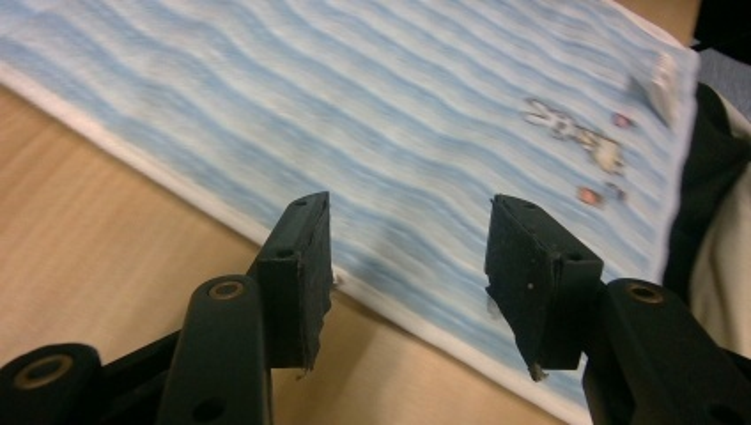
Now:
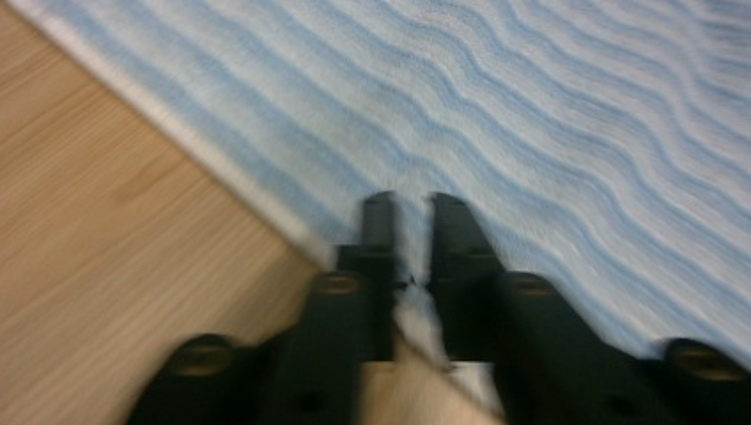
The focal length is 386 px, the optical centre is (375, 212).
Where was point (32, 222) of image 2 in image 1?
out of view
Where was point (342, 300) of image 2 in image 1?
on the gripper
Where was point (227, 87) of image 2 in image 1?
out of view
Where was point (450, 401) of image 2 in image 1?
[97, 162]
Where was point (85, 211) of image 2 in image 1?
out of view
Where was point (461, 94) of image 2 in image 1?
out of view
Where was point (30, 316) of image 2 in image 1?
out of view
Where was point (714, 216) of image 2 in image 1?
[352, 42]
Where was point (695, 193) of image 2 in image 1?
[340, 28]
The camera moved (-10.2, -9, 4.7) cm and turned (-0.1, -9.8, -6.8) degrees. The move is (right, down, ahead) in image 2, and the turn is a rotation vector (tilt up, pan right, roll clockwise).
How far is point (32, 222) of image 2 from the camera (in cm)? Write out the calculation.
In image 1: out of view, so can't triangulate
Depth ≈ 12.6 cm
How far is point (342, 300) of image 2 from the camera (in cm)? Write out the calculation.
In image 1: it moves with the camera, so can't triangulate
Depth ≈ 6.8 cm
